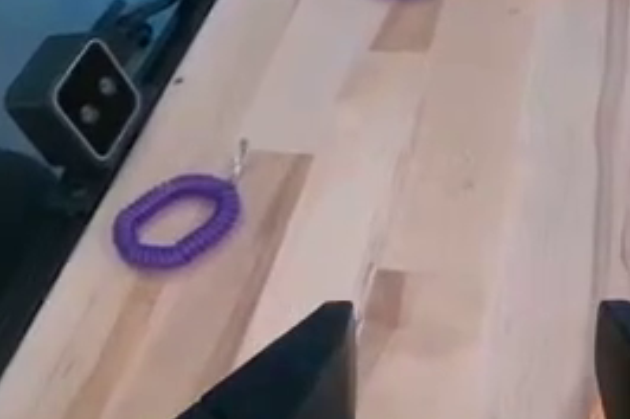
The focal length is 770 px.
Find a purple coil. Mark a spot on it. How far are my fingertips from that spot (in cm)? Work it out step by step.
Where the fingertips would meet: pixel (493, 325), depth ~ 10.9 cm
Purple coil: pixel (209, 188), depth ~ 33.7 cm
Forward = object depth - fingertip depth = 33.7 - 10.9 = 22.8 cm
Right of the fingertips ~ -10.2 cm
Down from the fingertips ~ -2.2 cm
Total distance = sqrt(forward**2 + right**2 + down**2) = sqrt(22.8**2 + (-10.2)**2 + (-2.2)**2) = 25.1 cm
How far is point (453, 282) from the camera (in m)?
0.292
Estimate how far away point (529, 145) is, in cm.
32.9
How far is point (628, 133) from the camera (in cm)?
32.4
